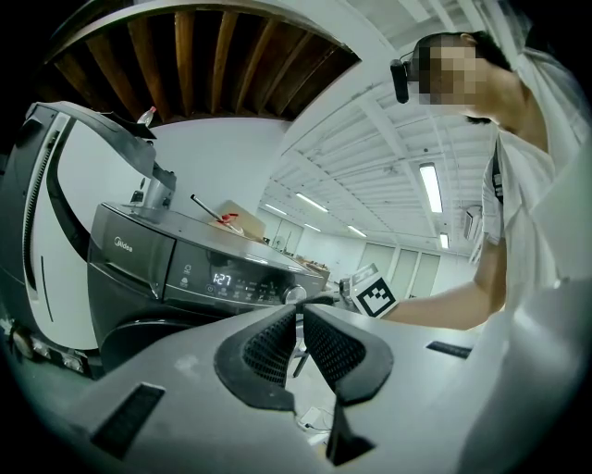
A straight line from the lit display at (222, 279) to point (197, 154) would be 5ft long.
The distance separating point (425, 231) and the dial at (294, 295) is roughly 14ft.
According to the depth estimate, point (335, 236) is 16ft from the camera.
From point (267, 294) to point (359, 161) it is 8ft.
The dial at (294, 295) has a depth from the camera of 1ft.
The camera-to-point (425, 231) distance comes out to 10ft.
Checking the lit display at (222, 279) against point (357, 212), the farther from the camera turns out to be point (357, 212).
